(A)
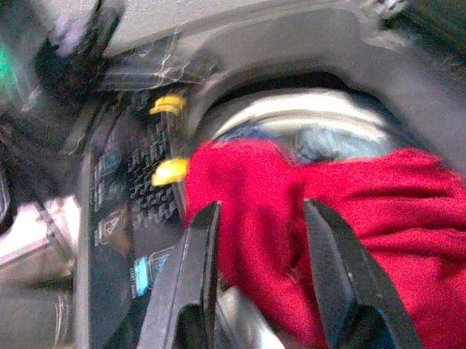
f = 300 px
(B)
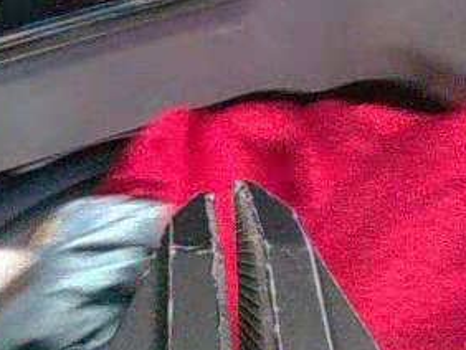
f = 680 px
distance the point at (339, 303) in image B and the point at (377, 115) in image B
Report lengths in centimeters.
32.1
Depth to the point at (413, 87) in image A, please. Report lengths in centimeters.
38.1
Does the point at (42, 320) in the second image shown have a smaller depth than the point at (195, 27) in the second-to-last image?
Yes.
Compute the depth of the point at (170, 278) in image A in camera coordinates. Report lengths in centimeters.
7.3
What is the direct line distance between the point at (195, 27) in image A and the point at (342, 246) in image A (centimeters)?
36.8
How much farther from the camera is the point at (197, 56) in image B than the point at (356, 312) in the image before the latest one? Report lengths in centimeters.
32.3
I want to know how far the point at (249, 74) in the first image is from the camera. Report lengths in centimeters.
42.4
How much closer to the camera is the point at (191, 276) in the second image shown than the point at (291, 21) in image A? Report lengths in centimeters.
30.6
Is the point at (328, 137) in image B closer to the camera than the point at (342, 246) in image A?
No.
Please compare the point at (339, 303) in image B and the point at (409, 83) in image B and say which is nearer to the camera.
point at (339, 303) in image B
